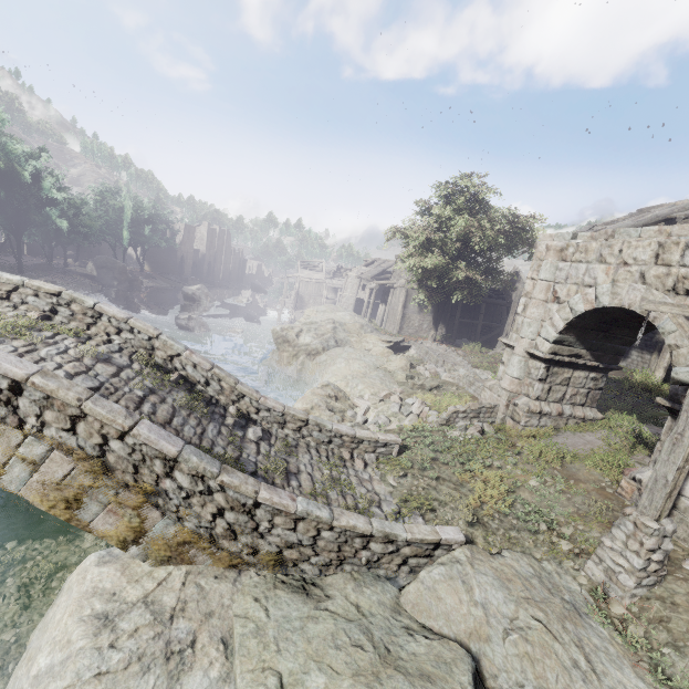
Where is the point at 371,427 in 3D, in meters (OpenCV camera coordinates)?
(0.94, 2.98, 12.61)

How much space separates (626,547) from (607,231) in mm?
7796

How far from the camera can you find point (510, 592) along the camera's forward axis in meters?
5.77

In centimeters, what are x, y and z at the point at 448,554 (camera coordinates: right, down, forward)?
(191, 388, 648)

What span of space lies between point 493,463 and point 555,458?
153cm

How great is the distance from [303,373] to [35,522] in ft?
48.4

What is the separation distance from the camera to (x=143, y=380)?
7.58 m

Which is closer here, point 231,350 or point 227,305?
point 231,350

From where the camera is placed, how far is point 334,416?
12440 mm

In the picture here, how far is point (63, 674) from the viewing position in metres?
4.19

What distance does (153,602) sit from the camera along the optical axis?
16.7ft

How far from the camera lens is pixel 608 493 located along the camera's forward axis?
26.6 ft

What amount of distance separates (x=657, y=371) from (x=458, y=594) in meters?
16.7

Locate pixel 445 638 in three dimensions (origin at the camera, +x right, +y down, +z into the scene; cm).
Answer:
(145, 426, 507)

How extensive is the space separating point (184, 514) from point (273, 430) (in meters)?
3.91

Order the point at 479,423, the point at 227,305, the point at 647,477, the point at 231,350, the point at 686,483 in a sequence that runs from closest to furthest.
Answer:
1. the point at 686,483
2. the point at 647,477
3. the point at 479,423
4. the point at 231,350
5. the point at 227,305

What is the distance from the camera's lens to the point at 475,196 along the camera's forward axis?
24.8 meters

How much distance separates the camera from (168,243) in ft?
217

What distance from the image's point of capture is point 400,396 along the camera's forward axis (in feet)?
50.3

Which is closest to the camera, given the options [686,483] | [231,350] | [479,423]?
[686,483]

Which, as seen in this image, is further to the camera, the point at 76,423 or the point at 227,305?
the point at 227,305

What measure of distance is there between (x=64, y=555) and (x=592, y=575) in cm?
999

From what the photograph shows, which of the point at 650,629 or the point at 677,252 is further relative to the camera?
the point at 677,252
